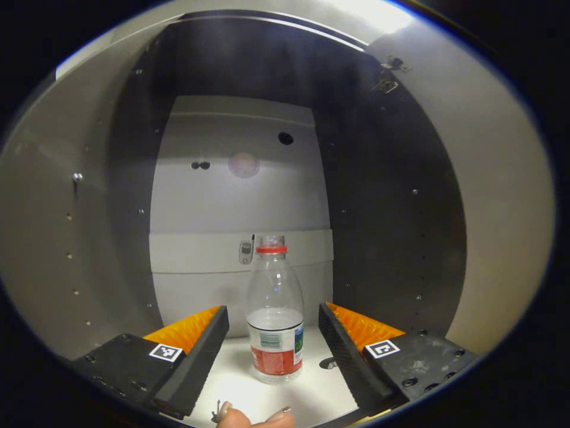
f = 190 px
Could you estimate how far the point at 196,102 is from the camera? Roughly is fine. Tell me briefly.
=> 33 cm or so.
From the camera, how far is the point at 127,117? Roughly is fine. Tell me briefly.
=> Maybe 14 cm.
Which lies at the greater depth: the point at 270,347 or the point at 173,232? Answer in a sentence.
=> It would be the point at 173,232.
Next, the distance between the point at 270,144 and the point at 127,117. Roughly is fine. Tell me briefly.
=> About 29 cm apart.
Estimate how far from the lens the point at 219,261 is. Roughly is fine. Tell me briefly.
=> Approximately 29 cm.
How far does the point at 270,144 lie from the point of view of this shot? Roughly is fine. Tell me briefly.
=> 38 cm, roughly.
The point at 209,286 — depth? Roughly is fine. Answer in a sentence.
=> The camera is 28 cm from the point at 209,286.
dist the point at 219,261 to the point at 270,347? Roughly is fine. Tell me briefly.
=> Somewhere around 18 cm.
